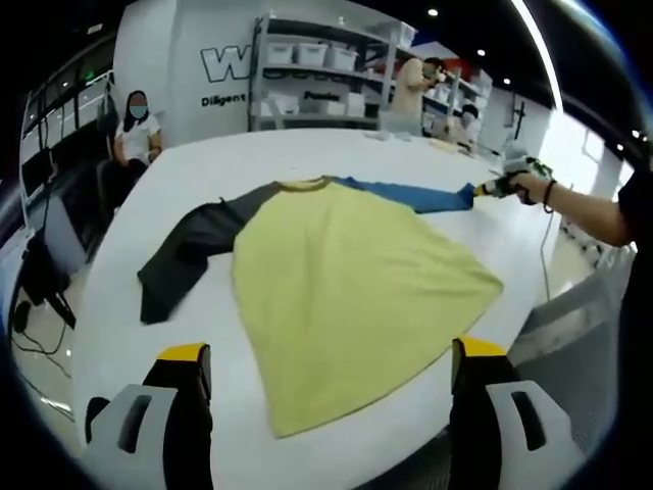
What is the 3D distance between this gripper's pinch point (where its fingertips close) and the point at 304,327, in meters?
0.094

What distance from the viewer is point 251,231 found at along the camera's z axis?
0.315m

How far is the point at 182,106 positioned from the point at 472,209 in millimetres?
2730

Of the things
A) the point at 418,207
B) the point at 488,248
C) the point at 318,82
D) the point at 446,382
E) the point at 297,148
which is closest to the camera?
the point at 446,382

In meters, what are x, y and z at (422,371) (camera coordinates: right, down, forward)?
(0.093, 0.128, 0.178)

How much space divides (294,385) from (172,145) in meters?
2.734

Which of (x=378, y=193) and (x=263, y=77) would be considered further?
(x=263, y=77)

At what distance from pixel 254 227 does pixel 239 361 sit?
0.684ft

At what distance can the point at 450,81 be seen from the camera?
2524 mm

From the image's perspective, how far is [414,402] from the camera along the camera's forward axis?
151mm

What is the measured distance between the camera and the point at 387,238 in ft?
1.099

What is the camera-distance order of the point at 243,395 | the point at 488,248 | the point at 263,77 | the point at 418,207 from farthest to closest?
1. the point at 263,77
2. the point at 418,207
3. the point at 488,248
4. the point at 243,395

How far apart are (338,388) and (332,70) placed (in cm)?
239.8

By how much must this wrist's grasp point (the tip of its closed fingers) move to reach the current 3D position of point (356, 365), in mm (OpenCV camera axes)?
(26, 64, 57)

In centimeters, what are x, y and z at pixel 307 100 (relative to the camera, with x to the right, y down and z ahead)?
(-30.3, -184.9, 233.1)

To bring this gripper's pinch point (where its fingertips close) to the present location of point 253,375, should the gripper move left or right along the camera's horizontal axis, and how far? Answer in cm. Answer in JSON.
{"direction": "left", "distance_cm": 6.8}

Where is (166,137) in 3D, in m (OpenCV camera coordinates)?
(-1.863, -1.215, 1.697)

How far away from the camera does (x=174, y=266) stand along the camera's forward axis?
236 millimetres

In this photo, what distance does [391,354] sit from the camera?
0.191 meters

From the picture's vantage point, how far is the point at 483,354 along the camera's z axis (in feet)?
0.233

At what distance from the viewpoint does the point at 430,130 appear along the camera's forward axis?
103.51 inches

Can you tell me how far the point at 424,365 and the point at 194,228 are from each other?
14.26 inches

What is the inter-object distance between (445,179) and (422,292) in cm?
56.1

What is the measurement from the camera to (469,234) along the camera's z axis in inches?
15.33

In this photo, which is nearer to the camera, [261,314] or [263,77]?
[261,314]

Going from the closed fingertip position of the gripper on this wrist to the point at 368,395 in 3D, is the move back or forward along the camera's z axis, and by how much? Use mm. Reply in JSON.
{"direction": "forward", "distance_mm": 34}

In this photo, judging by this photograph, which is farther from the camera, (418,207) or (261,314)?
(418,207)
